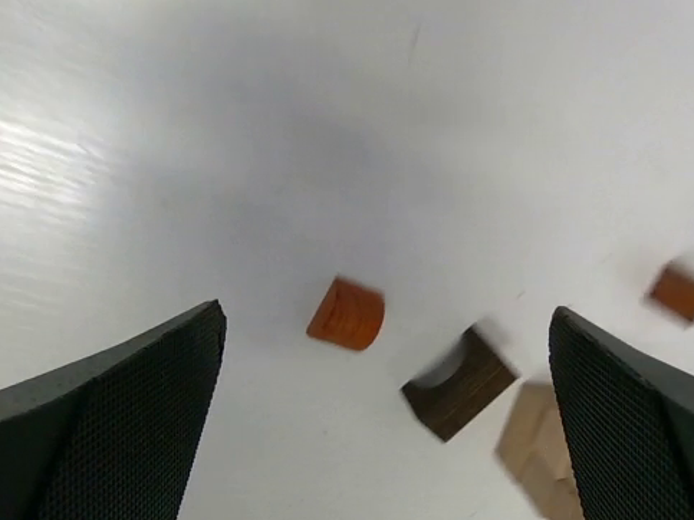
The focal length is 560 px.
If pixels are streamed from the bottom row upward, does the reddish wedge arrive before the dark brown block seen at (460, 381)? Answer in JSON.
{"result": "no"}
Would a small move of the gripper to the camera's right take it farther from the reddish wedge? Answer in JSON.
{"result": "no"}
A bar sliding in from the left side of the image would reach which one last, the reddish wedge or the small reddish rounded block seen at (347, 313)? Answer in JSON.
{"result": "the reddish wedge"}
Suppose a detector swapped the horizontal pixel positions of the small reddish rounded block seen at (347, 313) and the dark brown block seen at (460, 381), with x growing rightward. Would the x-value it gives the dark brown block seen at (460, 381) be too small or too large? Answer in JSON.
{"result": "too small"}
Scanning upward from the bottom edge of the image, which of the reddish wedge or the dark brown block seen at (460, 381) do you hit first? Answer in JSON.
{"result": "the dark brown block"}
